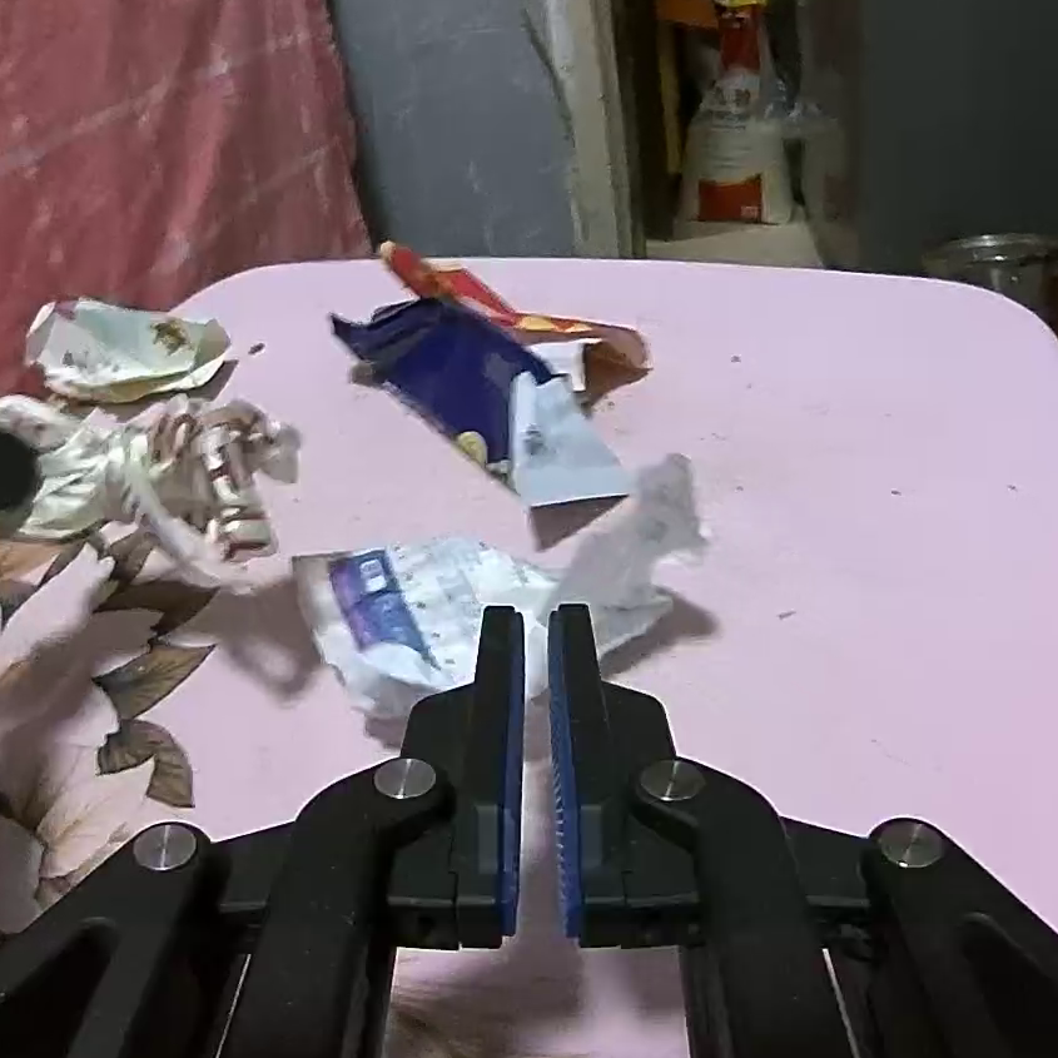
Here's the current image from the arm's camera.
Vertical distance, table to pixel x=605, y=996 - 0.000 meters
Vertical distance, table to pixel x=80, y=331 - 0.030 meters
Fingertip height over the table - 0.043 meters
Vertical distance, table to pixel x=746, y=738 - 0.000 meters
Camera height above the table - 0.145 meters
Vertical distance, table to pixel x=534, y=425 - 0.027 meters
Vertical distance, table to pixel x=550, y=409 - 0.028 meters
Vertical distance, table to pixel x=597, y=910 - 0.071 meters
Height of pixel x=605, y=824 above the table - 0.069 meters
